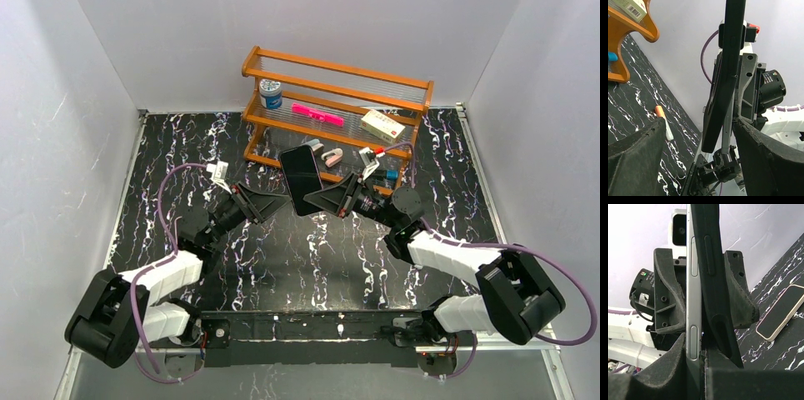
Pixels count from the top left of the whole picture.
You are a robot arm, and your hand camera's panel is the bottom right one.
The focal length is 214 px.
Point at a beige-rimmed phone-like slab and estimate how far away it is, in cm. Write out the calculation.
Position in the image: (783, 312)
Opposite edges: (762, 336), (801, 286)
Size in pixels = √((801 − 762)² + (336 − 286)²) = 63 px
Actual size ≈ 15.4 cm
Depth = focal length × actual size ÷ size in pixels = 214 × 15.4 ÷ 63 = 52.3 cm
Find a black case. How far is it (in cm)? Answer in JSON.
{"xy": [715, 265], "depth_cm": 9.8}
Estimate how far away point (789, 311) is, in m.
0.493
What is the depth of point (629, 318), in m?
0.398
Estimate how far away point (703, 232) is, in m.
0.094
